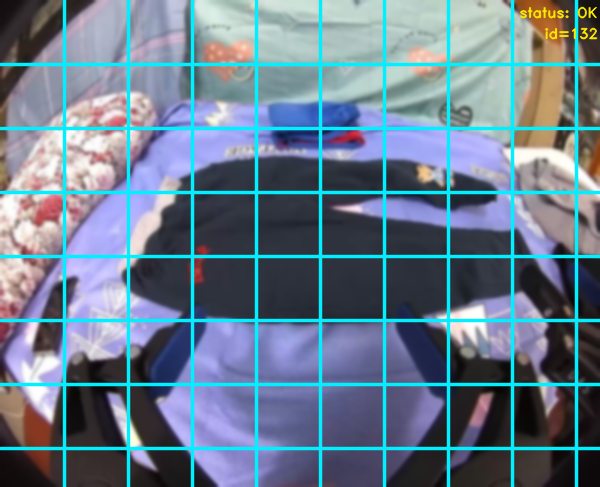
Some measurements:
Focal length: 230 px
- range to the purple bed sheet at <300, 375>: 186 millimeters
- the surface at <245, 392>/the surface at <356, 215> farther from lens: the surface at <356, 215>
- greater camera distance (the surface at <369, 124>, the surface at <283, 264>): the surface at <369, 124>
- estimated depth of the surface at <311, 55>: 488 millimeters
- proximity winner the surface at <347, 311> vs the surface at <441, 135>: the surface at <347, 311>
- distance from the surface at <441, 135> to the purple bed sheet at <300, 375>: 675 millimeters
